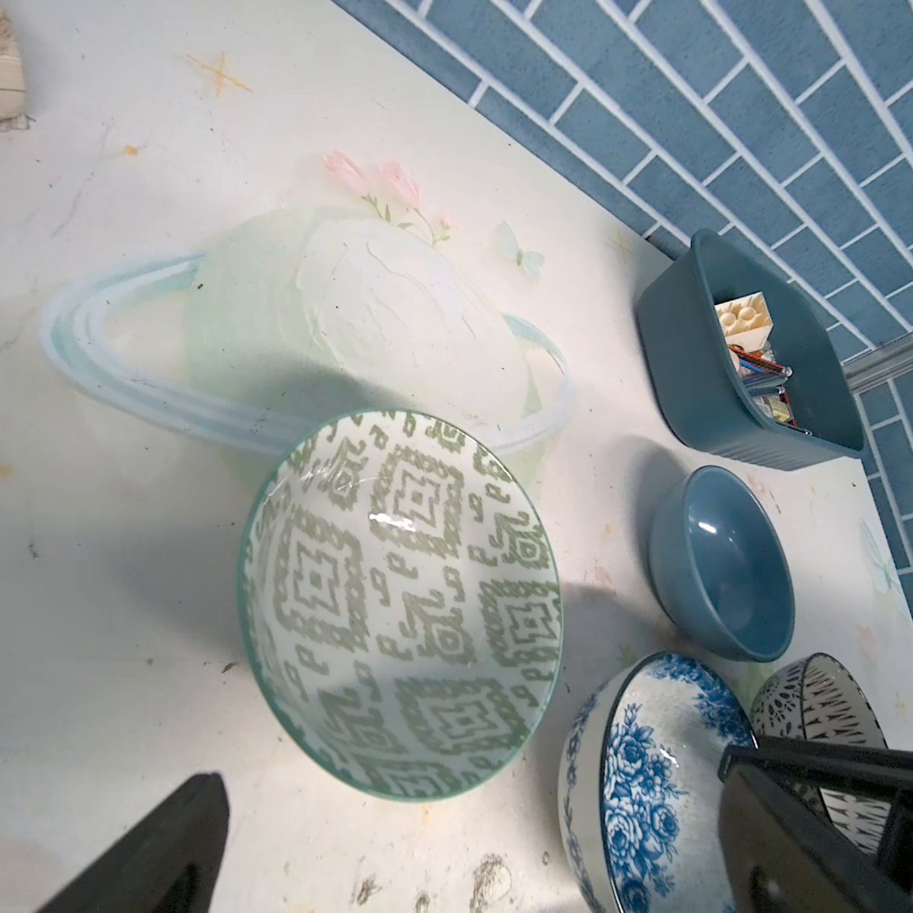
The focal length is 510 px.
- Check whether the patterned outer bowl at (398, 572) lies right of the TCP.
[A] No
[B] Yes
- [A]
- From the wrist camera, does the grey-patterned bowl at (814, 705) show up left or right of the gripper?
[A] left
[B] right
- [B]
